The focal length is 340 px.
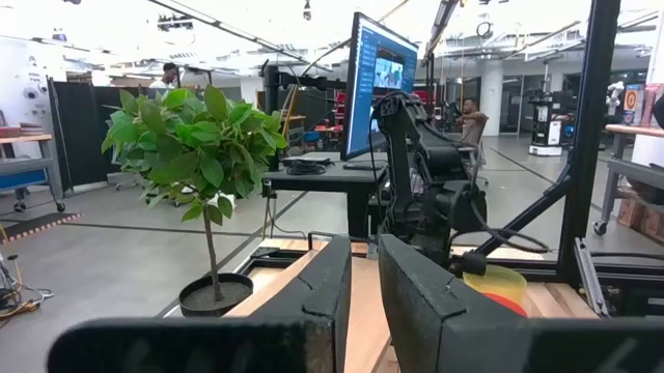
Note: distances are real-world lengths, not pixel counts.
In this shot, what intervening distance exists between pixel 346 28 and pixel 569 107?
3.605 m

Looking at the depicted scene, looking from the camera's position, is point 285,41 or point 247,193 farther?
point 285,41

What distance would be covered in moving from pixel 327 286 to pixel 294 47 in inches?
218.12

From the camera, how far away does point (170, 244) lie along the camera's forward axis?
320.7cm

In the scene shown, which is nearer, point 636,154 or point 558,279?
point 558,279

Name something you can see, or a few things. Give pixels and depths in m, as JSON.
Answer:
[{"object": "plant", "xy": [198, 146], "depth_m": 0.401}]

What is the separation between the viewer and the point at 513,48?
4.903 meters

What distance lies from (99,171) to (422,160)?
6176 millimetres

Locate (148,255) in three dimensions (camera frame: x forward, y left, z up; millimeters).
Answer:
(2987, 1664, -586)

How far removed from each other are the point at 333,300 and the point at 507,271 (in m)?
0.770

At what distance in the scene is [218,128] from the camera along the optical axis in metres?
0.408

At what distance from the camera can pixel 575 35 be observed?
4.760 metres

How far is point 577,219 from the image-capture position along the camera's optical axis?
2.282 ft

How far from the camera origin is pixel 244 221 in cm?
382.0

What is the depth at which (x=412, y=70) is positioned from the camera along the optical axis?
58.69 inches

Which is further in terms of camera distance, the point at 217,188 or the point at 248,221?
the point at 248,221

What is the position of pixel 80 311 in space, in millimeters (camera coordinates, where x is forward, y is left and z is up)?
(2172, 1664, -795)

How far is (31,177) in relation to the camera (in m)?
4.222
